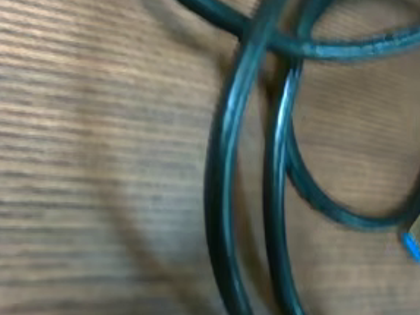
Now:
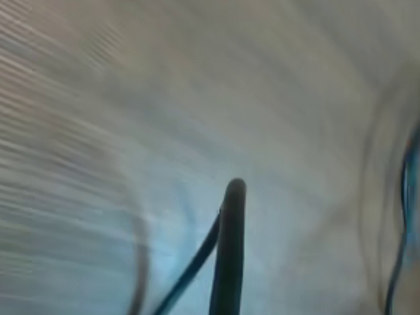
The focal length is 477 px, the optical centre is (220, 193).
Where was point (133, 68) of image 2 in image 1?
out of view
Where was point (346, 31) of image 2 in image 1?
out of view
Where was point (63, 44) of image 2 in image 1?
out of view
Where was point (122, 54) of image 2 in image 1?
out of view
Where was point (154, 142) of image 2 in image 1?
out of view
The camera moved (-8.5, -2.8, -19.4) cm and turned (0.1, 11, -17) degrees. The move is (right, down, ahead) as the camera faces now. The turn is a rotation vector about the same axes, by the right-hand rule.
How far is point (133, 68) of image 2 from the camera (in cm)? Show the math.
Same point in image 1: out of view, so can't triangulate
Estimated depth ~ 20.2 cm
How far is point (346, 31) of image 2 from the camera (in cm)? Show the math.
Same point in image 1: out of view, so can't triangulate
Estimated depth ~ 31.2 cm
